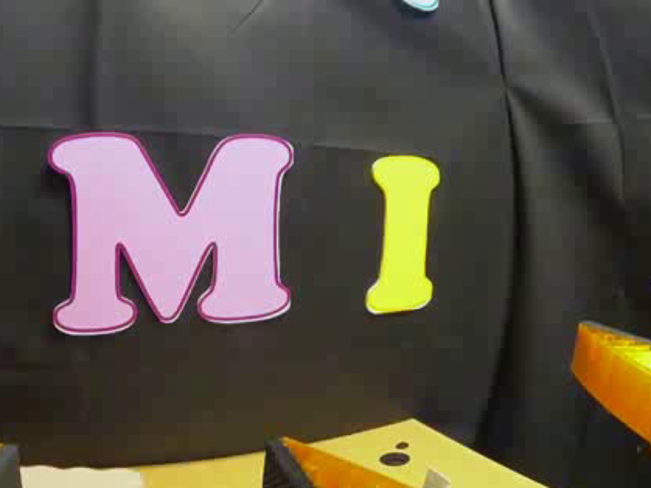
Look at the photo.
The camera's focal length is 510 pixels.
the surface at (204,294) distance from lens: 73.6 centimeters
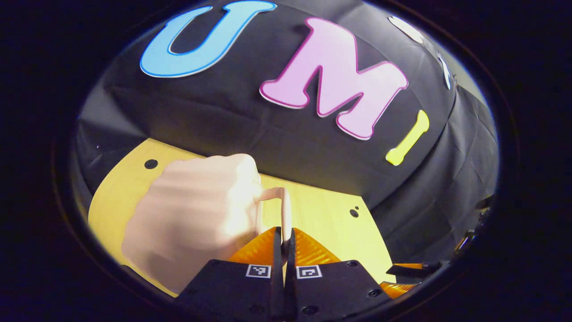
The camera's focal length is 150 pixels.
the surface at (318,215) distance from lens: 51.1 centimeters
